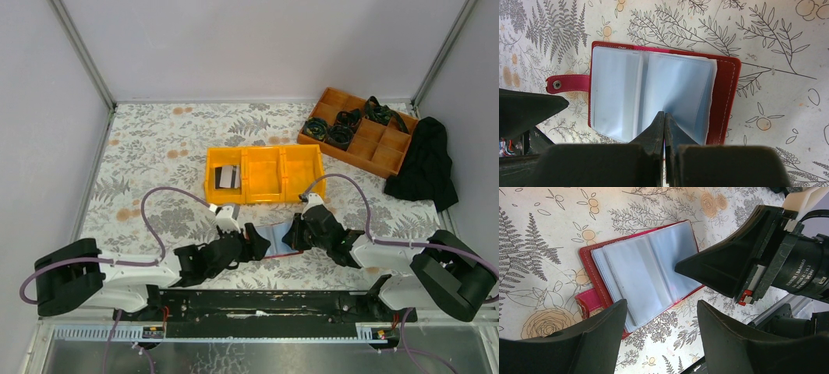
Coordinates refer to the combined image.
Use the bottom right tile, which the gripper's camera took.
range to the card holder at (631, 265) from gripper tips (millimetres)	64
